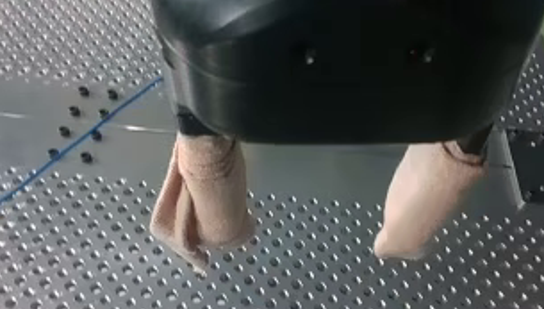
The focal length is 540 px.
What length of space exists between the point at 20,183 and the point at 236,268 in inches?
8.56

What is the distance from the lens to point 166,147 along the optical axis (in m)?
0.55

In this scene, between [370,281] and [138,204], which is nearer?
[370,281]

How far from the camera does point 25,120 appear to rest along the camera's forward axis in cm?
56.2

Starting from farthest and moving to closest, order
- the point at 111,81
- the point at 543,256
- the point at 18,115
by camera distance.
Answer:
the point at 111,81
the point at 18,115
the point at 543,256

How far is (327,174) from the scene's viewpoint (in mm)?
533

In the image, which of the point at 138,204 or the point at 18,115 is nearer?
the point at 138,204

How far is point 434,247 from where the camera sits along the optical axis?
47.9 cm

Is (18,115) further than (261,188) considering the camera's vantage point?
Yes

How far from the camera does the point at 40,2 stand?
70.1 cm

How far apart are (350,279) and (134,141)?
0.25 metres

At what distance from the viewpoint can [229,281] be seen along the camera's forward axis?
0.45m

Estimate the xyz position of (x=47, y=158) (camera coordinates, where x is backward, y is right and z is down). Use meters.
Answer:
(-0.528, -0.215, 0.004)

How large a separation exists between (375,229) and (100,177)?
0.26 m

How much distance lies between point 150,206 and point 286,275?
0.14 m

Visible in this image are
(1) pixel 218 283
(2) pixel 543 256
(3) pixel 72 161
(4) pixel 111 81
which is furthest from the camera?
(4) pixel 111 81

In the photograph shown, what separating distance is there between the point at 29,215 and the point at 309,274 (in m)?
0.25

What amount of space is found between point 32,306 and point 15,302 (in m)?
0.01

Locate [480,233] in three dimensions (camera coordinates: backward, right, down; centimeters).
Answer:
(-49.3, 19.3, 7.2)

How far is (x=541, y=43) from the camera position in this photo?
0.70 meters

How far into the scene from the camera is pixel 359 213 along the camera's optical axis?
0.50m

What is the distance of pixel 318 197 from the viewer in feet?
1.68

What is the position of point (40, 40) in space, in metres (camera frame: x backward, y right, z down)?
(-0.650, -0.268, -0.131)
